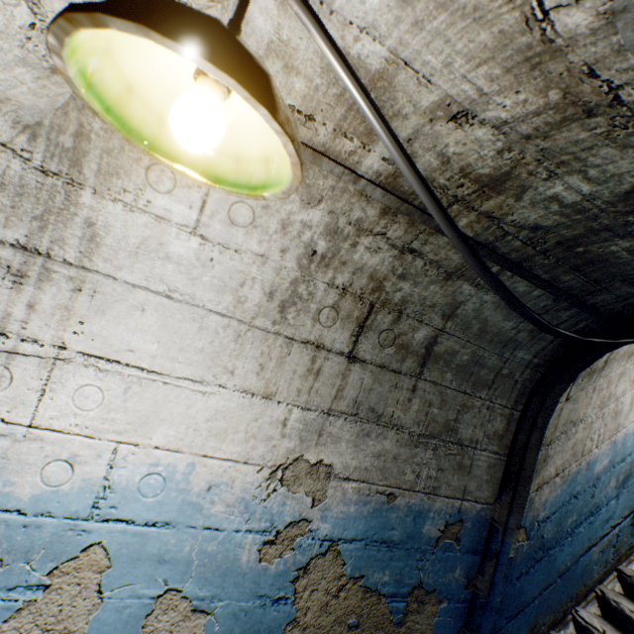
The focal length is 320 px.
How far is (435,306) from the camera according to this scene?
5.92ft

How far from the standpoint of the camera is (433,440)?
6.61 feet

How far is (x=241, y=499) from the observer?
1591 millimetres

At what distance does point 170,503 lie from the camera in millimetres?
1476

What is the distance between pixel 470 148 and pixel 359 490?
1.77m

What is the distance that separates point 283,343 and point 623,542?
11.8ft

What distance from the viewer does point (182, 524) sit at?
150 centimetres

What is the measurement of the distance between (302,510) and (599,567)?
285cm

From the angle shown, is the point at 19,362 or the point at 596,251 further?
the point at 596,251

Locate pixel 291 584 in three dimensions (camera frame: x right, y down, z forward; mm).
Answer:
(-135, 1435, 1697)

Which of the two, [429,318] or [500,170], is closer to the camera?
[500,170]

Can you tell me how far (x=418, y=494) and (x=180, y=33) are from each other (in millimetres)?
2308

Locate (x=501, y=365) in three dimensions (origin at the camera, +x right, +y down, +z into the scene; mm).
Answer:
(1225, 319, 2102)

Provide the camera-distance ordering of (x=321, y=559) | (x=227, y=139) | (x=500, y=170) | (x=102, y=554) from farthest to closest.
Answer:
(x=321, y=559)
(x=102, y=554)
(x=500, y=170)
(x=227, y=139)

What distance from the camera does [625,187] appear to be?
1.04 m

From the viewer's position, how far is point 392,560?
6.31ft

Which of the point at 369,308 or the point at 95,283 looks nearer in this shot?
the point at 95,283

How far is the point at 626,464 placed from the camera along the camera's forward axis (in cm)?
278

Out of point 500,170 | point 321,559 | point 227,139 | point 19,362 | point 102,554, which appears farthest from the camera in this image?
point 321,559

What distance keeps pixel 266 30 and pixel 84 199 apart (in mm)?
931

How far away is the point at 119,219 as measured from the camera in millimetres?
1314

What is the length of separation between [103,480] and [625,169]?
224 cm

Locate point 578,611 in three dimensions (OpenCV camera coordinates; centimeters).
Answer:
(208, 235, 252)
